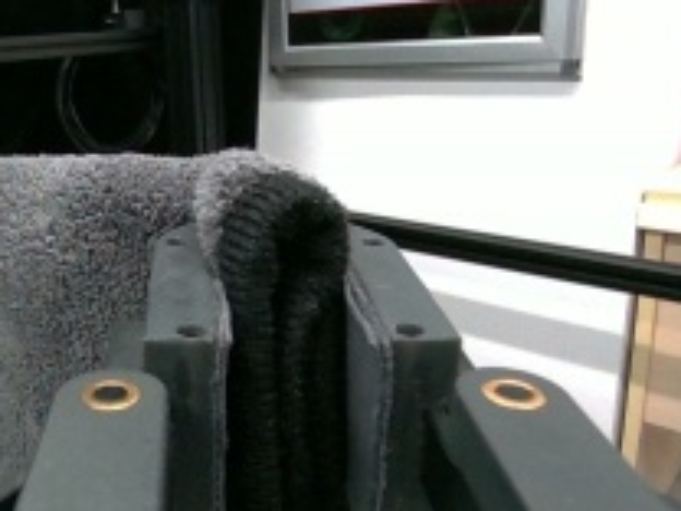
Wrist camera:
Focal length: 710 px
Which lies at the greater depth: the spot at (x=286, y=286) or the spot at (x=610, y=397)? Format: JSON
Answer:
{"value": "spot at (x=610, y=397)"}
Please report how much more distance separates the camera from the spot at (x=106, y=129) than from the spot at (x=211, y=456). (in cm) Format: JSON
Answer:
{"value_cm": 125.9}
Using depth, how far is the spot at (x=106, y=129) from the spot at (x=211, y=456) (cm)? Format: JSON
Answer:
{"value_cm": 136.2}
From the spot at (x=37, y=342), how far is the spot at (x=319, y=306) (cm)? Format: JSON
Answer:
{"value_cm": 8.2}
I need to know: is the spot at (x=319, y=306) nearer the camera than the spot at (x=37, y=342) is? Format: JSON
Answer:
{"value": true}
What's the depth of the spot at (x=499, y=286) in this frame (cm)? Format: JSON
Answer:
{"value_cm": 141.4}
